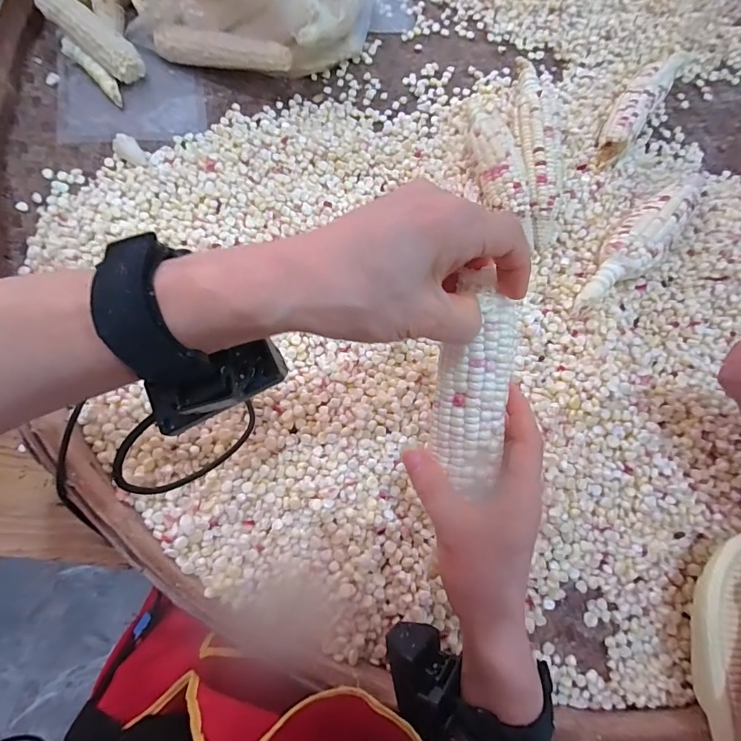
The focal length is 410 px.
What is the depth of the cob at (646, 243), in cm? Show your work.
Opposite edges: (701, 174), (577, 313)
Real size ≈ 19.2 cm
Size in pixels = √((701 - 577)² + (313 - 174)²) = 186 px
Depth = focal length × real size / size in pixels = 410 × 19.2 / 186 = 42.3 cm
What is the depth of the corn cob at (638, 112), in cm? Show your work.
Opposite edges: (680, 52), (600, 166)
Real size ≈ 16.4 cm
Size in pixels = √((680 - 600)² + (166 - 52)²) = 139 px
Depth = focal length × real size / size in pixels = 410 × 16.4 / 139 = 48.4 cm
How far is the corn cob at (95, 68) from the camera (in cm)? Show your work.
Opposite edges: (61, 39), (123, 100)
Real size ≈ 9.9 cm
Size in pixels = √((123 - 61)² + (100 - 39)²) = 87 px
Depth = focal length × real size / size in pixels = 410 × 9.9 / 87 = 46.7 cm
